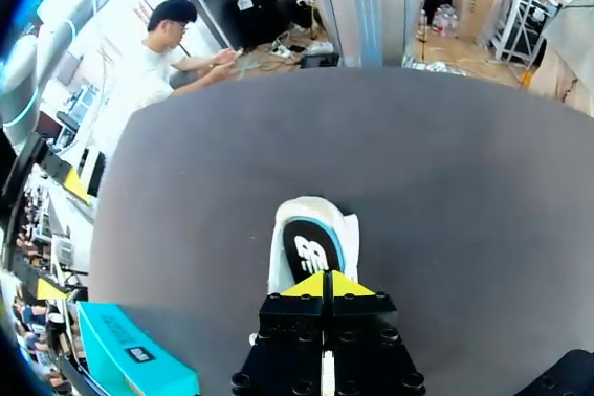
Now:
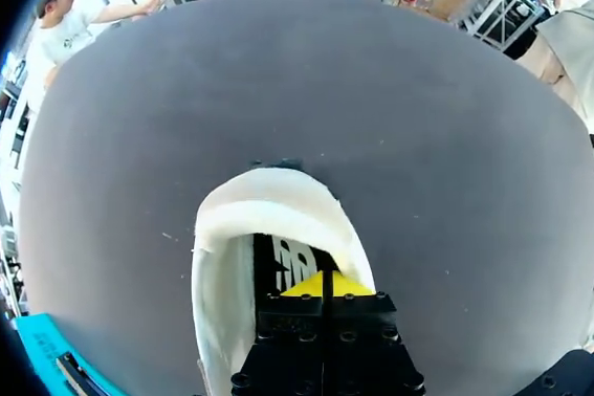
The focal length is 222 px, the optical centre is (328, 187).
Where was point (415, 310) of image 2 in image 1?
[407, 285]
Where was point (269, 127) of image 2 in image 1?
[316, 170]
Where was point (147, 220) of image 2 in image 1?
[238, 226]
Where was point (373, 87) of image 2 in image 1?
[379, 139]
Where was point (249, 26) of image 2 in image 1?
[297, 100]
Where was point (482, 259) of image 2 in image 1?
[464, 253]
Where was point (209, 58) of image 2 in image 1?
[273, 124]
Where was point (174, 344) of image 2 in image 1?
[243, 306]
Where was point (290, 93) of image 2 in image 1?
[327, 149]
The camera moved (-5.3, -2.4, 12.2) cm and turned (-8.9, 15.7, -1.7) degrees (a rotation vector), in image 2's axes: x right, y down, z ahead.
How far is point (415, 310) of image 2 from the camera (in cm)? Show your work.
In image 1: (407, 285)
Lens distortion: too large to triangulate
Depth by eye ≈ 16.6 cm
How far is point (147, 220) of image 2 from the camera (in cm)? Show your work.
In image 1: (238, 226)
Lens distortion: too large to triangulate
Depth by eye ≈ 15.9 cm
